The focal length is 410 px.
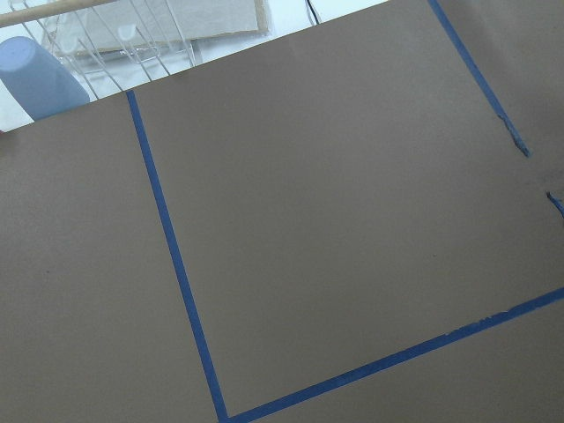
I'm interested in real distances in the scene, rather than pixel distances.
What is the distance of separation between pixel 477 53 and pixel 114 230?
0.480m

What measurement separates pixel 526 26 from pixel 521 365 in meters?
0.402

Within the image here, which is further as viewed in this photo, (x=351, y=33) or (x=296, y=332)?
(x=351, y=33)

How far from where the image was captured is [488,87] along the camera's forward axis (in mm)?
486

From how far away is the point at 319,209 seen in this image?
1.491ft

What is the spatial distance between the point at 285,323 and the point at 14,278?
11.93 inches

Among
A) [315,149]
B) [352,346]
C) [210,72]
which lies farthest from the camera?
[210,72]

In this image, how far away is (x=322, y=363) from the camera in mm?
408

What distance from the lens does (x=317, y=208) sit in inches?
17.91

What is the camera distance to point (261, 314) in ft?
1.395

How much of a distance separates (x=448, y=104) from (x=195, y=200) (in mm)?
317

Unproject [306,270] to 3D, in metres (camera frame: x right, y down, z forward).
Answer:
(0.025, 0.061, 0.435)

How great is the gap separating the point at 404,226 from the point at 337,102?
16.8 centimetres

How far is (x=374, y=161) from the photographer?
0.467 metres

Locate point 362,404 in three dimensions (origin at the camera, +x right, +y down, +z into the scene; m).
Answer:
(0.077, 0.184, 0.395)

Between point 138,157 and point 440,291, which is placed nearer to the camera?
point 440,291

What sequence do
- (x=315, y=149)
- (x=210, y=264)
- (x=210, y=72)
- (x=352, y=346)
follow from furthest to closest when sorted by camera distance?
(x=210, y=72)
(x=315, y=149)
(x=210, y=264)
(x=352, y=346)

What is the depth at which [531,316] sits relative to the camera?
0.409 metres

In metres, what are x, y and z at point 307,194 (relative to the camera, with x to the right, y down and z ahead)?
(0.028, -0.022, 0.460)

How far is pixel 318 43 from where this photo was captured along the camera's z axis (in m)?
0.517

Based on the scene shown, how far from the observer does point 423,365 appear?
402 millimetres

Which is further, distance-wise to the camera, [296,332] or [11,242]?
[11,242]

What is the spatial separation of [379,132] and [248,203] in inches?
6.82
